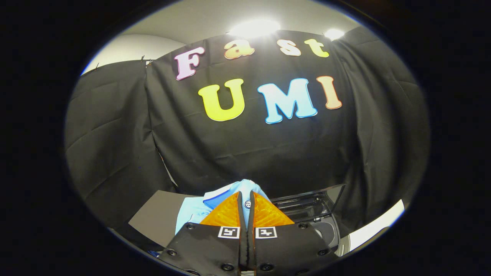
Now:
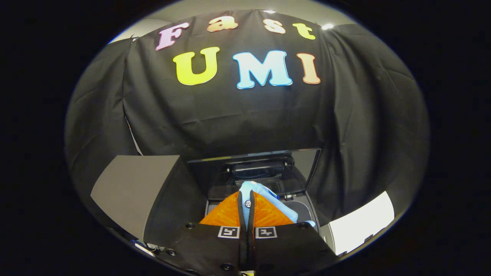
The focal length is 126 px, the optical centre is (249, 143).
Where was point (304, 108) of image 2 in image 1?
[330, 134]
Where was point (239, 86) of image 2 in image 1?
[268, 120]
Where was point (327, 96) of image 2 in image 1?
[349, 118]
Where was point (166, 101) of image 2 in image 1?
[198, 136]
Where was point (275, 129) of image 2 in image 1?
[305, 158]
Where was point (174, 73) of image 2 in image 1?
[202, 108]
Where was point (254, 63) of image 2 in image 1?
[279, 95]
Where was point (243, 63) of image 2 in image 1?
[268, 95]
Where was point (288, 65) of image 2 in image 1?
[311, 94]
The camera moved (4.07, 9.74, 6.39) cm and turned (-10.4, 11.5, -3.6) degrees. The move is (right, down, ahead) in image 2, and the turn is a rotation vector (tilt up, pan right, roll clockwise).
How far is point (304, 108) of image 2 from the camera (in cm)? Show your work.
Same point in image 1: (330, 134)
Lens distortion: too large to triangulate
Estimated depth: about 82.3 cm
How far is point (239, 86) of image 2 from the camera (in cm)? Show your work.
Same point in image 1: (268, 120)
Lens distortion: too large to triangulate
Estimated depth: about 71.0 cm
